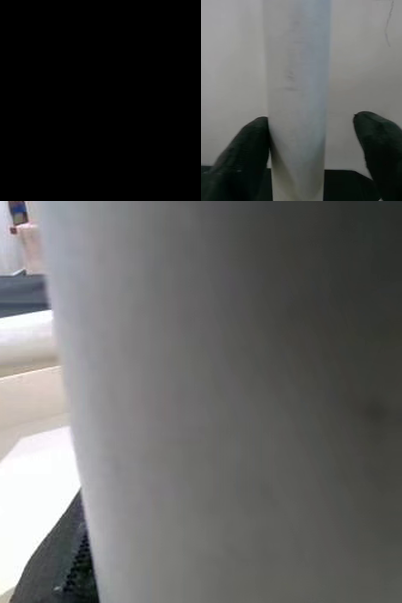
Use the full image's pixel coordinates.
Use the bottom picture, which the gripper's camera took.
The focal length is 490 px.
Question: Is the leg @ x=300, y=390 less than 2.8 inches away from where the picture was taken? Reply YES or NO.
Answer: YES

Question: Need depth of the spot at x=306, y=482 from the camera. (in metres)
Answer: 0.053 metres

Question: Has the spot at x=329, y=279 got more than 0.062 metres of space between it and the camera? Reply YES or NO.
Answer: NO

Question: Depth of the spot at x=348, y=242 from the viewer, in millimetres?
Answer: 45 millimetres

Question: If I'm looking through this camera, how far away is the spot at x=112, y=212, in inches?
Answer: 2.0 inches

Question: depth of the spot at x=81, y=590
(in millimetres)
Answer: 64 millimetres

